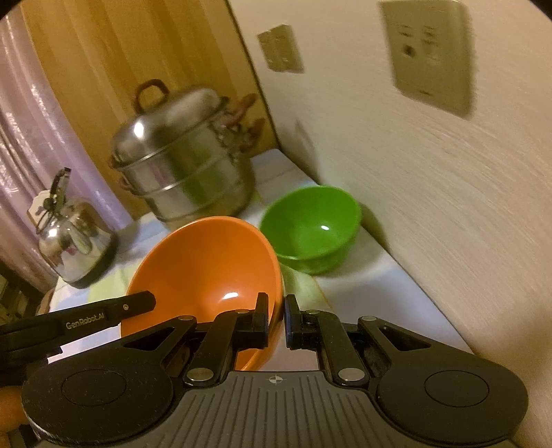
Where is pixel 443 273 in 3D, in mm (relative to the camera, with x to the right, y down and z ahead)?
(200, 41, 256)

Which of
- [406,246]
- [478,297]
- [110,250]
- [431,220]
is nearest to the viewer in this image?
[478,297]

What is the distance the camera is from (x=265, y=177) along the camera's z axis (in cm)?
62.9

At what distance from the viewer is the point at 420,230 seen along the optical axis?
27.5 cm

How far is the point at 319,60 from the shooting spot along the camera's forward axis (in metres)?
0.291

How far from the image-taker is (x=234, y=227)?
0.627 ft

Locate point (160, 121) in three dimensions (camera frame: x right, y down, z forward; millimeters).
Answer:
(-197, -204, 382)

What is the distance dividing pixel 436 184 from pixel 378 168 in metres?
0.104

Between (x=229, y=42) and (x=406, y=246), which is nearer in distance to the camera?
(x=406, y=246)

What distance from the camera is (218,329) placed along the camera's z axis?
3.23 inches

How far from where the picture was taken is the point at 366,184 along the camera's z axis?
36.0 cm

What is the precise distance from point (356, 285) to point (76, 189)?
29.40 inches

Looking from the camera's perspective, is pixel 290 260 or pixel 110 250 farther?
pixel 110 250

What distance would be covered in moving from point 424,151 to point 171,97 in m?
0.433

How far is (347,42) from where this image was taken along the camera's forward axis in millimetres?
213

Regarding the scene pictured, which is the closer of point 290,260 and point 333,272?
point 290,260

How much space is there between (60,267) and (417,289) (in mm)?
803

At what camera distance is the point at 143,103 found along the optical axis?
0.531 meters

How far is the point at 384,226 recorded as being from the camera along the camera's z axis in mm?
364

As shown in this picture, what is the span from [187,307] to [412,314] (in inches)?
10.74

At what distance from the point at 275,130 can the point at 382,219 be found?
0.476 meters

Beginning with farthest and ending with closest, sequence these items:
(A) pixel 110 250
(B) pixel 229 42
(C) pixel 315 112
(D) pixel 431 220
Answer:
(A) pixel 110 250, (B) pixel 229 42, (C) pixel 315 112, (D) pixel 431 220

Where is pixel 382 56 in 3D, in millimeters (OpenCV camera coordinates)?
(102, -172, 183)
